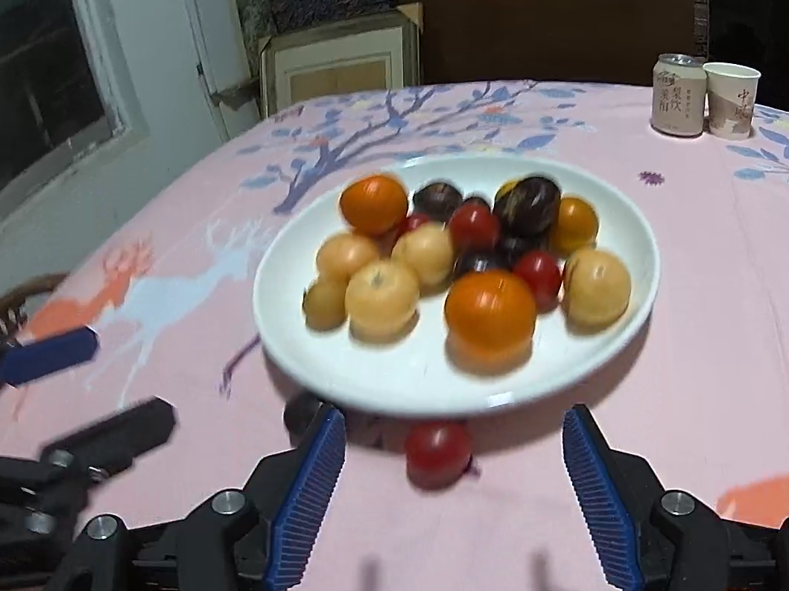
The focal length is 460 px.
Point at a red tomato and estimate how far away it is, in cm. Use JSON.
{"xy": [536, 269], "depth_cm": 25.3}
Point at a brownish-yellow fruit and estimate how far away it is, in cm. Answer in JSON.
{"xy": [594, 275], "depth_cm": 23.3}
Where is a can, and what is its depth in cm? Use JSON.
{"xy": [677, 100], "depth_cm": 43.7}
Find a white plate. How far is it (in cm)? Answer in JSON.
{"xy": [404, 379], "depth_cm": 24.0}
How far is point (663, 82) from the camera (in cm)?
43.8
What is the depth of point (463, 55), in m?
1.272
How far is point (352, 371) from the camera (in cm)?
24.8
